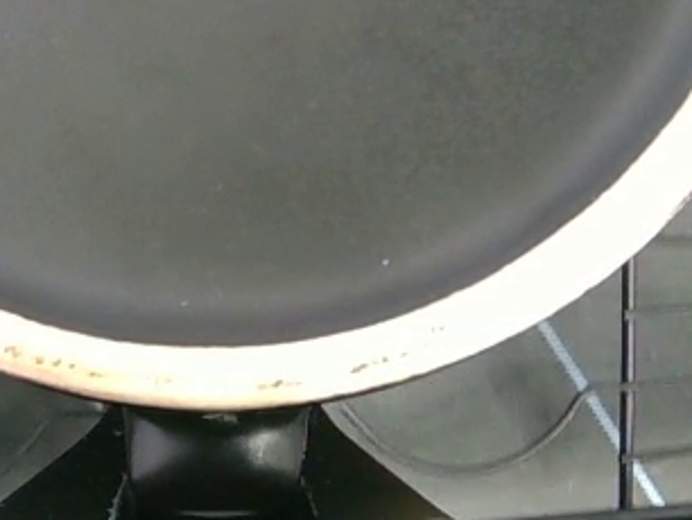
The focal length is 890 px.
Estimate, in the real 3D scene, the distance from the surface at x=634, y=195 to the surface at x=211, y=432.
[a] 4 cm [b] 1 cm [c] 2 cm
[a] 4 cm
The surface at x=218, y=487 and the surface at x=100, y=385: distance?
3 cm
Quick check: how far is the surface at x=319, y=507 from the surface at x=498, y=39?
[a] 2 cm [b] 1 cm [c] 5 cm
[c] 5 cm
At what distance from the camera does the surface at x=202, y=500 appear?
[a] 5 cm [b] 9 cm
[b] 9 cm
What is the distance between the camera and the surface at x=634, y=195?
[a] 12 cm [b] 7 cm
[b] 7 cm
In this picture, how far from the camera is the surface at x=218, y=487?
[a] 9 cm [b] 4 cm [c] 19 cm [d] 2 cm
[a] 9 cm
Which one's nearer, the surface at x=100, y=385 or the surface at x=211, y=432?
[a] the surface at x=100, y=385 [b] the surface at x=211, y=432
[a] the surface at x=100, y=385
